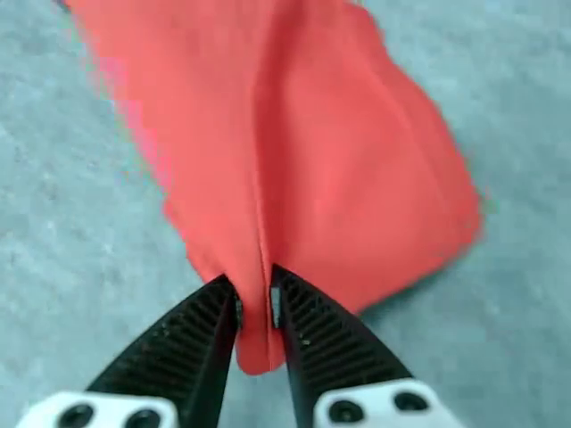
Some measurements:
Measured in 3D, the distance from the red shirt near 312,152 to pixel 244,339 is 2.8 in.
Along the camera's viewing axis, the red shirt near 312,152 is 6.0 in out.
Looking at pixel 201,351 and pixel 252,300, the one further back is pixel 252,300.
